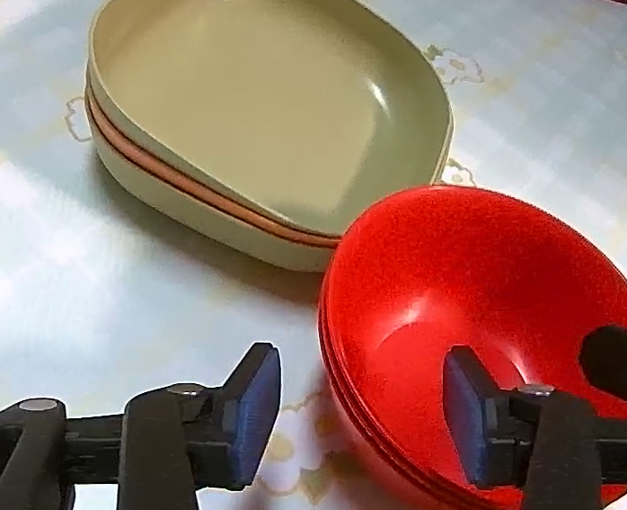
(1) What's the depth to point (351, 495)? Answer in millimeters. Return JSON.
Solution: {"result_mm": 205}
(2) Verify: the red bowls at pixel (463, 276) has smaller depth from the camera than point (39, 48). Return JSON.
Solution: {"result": true}
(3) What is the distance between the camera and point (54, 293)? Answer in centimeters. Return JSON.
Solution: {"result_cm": 22.2}
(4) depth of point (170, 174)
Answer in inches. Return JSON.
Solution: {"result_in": 8.7}
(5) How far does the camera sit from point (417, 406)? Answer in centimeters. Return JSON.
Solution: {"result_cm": 20.3}
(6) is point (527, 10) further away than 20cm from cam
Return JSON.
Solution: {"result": true}
